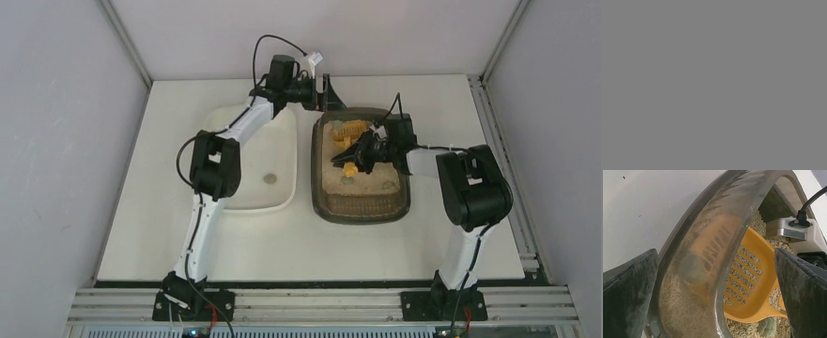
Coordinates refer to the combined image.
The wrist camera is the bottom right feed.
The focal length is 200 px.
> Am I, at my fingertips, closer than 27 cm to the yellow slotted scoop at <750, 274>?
Yes.
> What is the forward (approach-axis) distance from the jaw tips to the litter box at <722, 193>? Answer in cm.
8.5 cm.
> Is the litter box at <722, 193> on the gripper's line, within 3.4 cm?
Yes.
